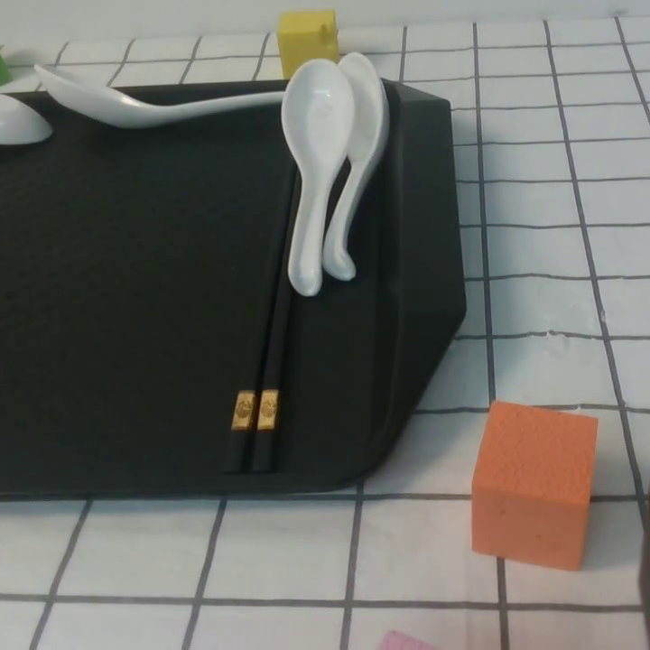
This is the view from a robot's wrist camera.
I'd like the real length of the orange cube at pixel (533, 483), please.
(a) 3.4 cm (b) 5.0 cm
(b) 5.0 cm
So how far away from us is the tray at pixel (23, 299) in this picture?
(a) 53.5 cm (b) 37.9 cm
(b) 37.9 cm
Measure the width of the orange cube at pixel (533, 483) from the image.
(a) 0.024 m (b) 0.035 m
(b) 0.035 m
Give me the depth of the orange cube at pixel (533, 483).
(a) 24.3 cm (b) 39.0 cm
(a) 24.3 cm
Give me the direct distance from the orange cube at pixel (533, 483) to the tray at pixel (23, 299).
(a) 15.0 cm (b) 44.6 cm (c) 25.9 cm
(c) 25.9 cm
